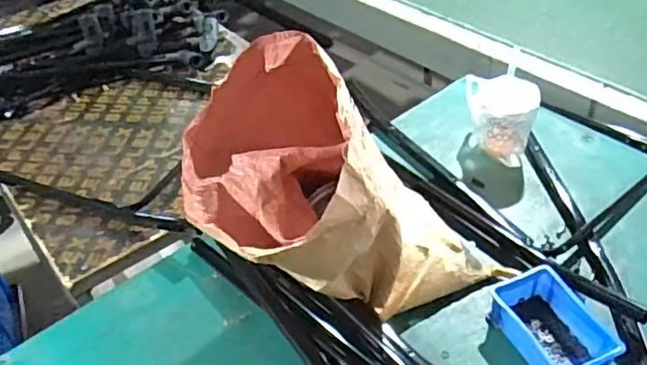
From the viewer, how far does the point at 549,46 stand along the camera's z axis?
1.372m

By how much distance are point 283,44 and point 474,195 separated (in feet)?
1.401

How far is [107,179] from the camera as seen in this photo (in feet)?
3.494

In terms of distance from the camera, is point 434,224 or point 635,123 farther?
point 635,123

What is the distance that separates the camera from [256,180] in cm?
70.6

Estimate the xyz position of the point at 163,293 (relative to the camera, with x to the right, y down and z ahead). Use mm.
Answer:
(-236, 163, 875)

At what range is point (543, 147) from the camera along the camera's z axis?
1.057 m

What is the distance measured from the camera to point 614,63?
4.290 ft

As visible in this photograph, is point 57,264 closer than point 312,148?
No

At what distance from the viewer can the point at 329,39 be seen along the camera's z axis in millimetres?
2829

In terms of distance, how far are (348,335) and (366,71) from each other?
2.003m

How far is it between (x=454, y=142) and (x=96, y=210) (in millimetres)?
636

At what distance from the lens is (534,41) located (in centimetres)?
138.7

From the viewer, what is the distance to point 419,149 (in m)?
1.052

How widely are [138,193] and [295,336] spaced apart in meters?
0.417

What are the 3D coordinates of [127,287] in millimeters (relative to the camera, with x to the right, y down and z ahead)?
(-297, 159, 902)

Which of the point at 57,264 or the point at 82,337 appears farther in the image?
the point at 57,264

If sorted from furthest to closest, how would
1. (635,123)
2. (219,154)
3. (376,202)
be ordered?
(635,123) → (219,154) → (376,202)

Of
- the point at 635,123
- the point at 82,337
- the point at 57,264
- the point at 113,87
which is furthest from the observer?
the point at 113,87

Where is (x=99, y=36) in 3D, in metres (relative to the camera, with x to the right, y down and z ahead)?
(-0.494, -0.322, 1.314)

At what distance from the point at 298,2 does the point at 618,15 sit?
156.9 centimetres

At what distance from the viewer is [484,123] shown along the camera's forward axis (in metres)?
0.999

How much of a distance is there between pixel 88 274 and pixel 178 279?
14.4cm
